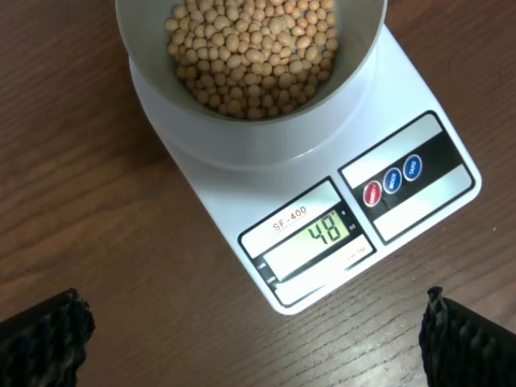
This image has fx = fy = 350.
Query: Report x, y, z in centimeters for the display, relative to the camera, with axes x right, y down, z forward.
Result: (4.1, 2.3, 21.2)
